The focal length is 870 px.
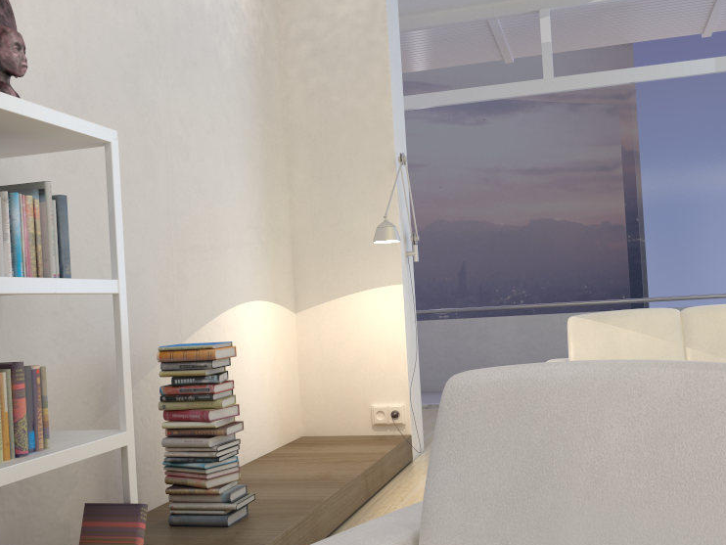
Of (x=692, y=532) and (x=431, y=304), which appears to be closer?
(x=692, y=532)

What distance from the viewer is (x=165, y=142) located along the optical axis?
13.1 ft

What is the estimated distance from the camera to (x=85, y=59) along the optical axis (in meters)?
3.38

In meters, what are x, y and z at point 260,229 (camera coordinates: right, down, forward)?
(-0.59, -0.25, 5.04)

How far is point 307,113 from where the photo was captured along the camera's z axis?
217 inches

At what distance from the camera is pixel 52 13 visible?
3.19 meters

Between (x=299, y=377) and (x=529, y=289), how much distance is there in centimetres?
848

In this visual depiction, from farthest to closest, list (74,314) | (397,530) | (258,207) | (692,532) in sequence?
(258,207), (74,314), (397,530), (692,532)

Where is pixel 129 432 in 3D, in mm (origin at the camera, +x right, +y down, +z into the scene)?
(-716, 492, 2642)

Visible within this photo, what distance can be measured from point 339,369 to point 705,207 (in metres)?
3.76

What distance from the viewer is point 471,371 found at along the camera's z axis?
1552 mm

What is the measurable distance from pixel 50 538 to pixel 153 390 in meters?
0.87

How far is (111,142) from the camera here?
105 inches

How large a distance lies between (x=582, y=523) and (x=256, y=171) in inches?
157

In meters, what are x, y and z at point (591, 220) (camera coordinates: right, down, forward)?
(3.67, -0.83, 14.00)

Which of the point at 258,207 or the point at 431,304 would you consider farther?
the point at 431,304

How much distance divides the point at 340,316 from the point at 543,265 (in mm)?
8653

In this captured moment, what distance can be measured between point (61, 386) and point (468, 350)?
6242mm

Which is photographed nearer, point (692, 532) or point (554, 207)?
point (692, 532)

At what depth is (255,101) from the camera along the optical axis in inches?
201

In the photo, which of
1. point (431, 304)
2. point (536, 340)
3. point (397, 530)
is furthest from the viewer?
point (431, 304)

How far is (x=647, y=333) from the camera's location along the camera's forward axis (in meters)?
5.00

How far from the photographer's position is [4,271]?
2.20 m
